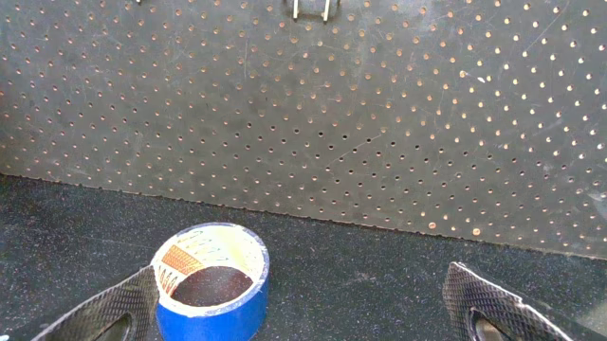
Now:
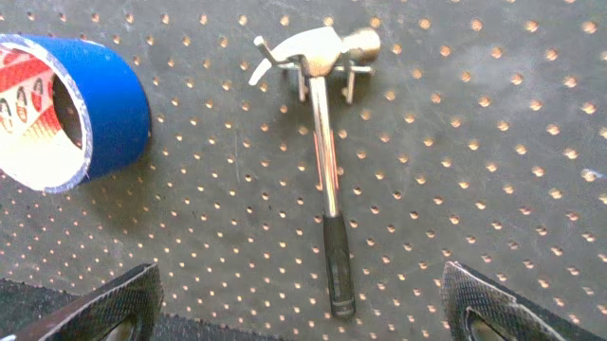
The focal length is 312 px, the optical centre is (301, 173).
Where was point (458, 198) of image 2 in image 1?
[391, 89]
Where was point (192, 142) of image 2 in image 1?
[212, 48]
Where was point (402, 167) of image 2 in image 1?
[357, 67]
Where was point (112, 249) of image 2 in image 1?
[131, 142]
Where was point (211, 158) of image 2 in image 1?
[225, 61]
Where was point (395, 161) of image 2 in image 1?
[352, 63]
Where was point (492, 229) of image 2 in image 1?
[412, 113]
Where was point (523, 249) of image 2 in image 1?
[428, 126]
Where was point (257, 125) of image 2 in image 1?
[262, 36]
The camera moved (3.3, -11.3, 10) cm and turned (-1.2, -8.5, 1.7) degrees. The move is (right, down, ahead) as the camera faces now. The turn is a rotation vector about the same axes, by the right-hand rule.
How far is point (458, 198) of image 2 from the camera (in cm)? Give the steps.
In image 1: (391, 89)
Lens distortion: small
With the camera's turn undone = (391, 89) rotated by (1.2, 8.5, -1.7) degrees = (442, 73)
Disparity in y = 73 - 198 = -125 px
Pixels from centre = 73 - 173 = -100 px
Depth = (focal length * move down - pixels from centre * move ahead) / disparity = (312 * (-11.3) - (-100) * 10) / (-125) = (-3525.6 - (-1000)) / (-125) = -2525.6 / (-125) = 20.2 cm
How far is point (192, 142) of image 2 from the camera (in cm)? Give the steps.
In image 1: (212, 48)
Lens distortion: small
With the camera's turn undone = (212, 48) rotated by (1.2, 8.5, -1.7) degrees = (256, 46)
Disparity in y = 46 - 142 = -96 px
Pixels from centre = 46 - 173 = -127 px
Depth = (focal length * move down - pixels from centre * move ahead) / disparity = (312 * (-11.3) - (-127) * 10) / (-96) = (-3525.6 - (-1270)) / (-96) = -2255.6 / (-96) = 23.5 cm
